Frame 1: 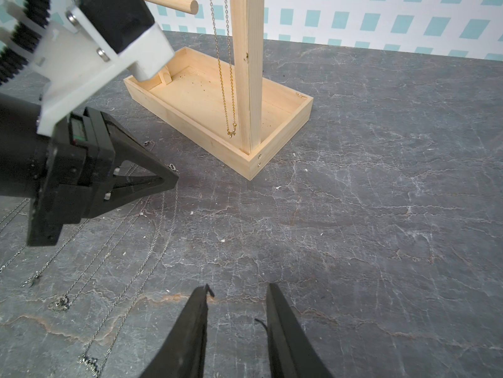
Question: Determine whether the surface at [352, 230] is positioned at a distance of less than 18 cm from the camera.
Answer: No.

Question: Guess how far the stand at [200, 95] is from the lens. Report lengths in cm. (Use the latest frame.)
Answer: About 39.5 cm.

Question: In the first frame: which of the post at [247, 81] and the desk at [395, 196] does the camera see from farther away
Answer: The desk.

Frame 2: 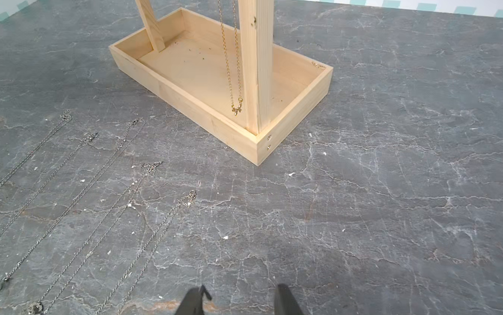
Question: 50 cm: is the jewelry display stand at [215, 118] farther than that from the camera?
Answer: No.

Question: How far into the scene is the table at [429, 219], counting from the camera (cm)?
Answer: About 24.5 cm.

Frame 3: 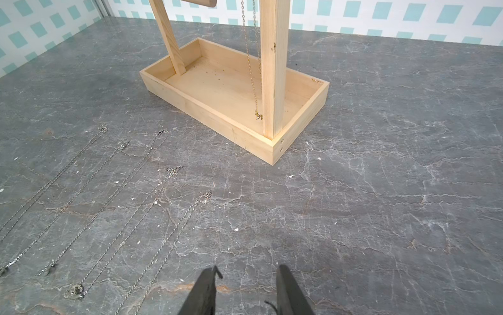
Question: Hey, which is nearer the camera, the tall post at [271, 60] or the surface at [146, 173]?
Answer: The tall post at [271, 60].

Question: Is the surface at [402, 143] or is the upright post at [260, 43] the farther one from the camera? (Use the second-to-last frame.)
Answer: The surface at [402, 143].

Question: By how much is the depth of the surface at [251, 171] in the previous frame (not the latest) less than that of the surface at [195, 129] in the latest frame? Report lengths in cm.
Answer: 6.8 cm.

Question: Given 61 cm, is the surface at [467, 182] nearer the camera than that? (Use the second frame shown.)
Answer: Yes.

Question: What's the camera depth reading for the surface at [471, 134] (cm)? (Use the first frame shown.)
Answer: About 32.9 cm.

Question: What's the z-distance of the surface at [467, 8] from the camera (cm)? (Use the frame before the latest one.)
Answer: About 48.8 cm.

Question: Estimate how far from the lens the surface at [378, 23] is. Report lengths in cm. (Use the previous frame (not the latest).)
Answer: About 46.7 cm.

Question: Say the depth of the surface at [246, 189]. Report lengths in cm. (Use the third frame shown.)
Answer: About 27.5 cm.

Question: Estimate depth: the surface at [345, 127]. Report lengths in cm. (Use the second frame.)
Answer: About 31.9 cm.

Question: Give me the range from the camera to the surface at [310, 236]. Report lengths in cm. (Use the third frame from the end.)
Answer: About 24.3 cm.

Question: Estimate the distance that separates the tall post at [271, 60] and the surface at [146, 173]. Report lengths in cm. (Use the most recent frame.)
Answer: About 22.1 cm.

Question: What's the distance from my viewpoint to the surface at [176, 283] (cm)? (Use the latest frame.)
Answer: About 21.3 cm.

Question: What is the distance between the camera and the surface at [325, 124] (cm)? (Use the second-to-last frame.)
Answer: About 32.4 cm.

